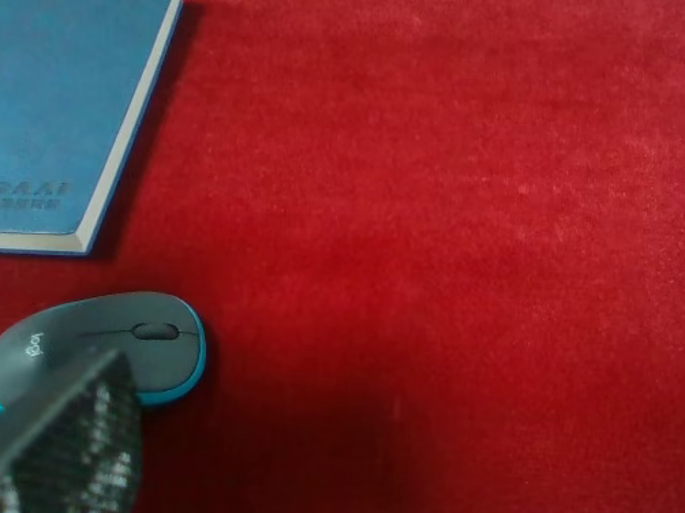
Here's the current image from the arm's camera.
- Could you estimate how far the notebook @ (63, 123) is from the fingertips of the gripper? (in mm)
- That's about 407 millimeters.
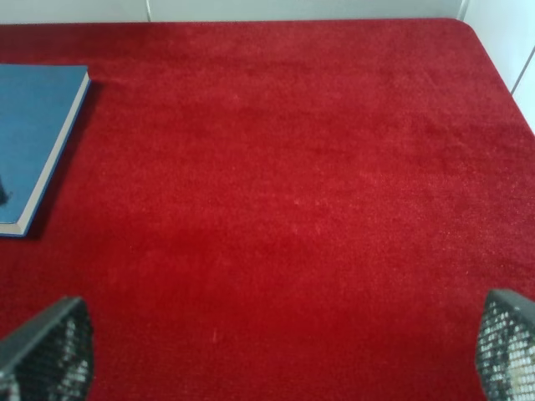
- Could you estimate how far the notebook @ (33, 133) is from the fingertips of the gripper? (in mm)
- That's about 426 millimeters.
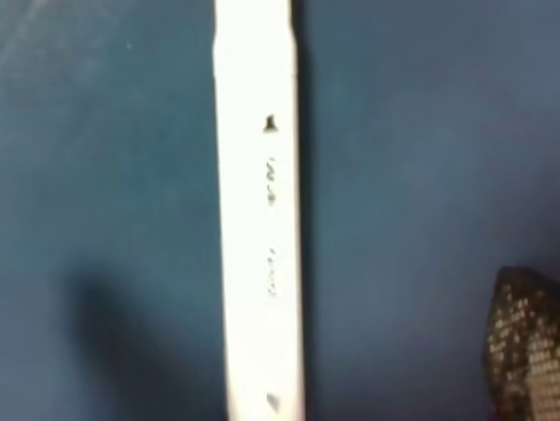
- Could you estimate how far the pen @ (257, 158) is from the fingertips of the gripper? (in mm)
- That's about 32 millimeters.
